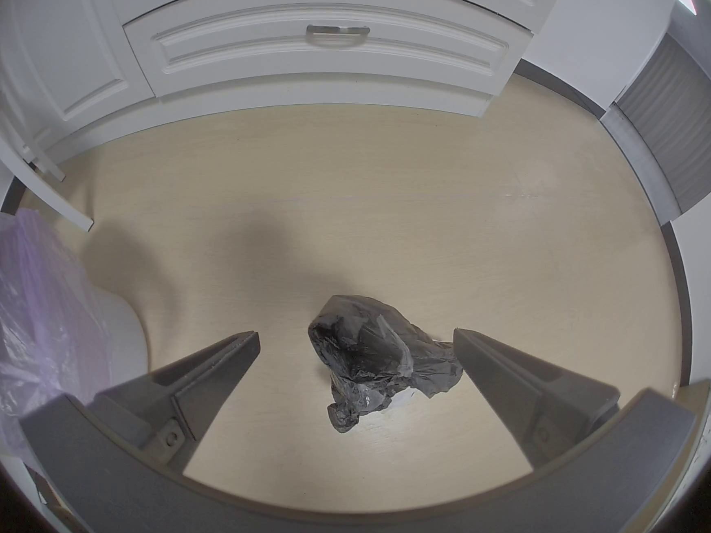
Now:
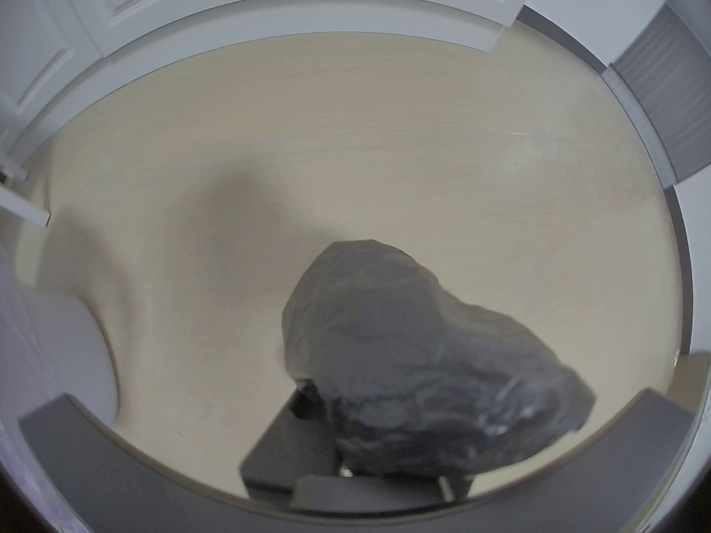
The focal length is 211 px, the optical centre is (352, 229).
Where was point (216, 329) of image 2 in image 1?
[249, 334]
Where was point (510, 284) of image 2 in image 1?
[474, 319]
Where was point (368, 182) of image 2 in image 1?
[367, 237]
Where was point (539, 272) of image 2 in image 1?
[503, 310]
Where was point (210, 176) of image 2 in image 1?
[251, 222]
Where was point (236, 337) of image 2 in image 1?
[263, 341]
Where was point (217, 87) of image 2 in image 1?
[256, 147]
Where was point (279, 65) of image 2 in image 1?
[306, 134]
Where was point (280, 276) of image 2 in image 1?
[300, 300]
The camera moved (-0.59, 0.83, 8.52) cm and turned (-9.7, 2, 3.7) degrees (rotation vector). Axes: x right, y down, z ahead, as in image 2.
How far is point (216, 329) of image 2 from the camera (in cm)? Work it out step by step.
Match in image 1: (249, 334)
Lens distortion: too large to triangulate
Depth by eye ≈ 16.1 cm
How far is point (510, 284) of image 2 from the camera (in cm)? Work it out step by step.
Match in image 1: (474, 319)
Lens distortion: too large to triangulate
Depth by eye ≈ 20.0 cm
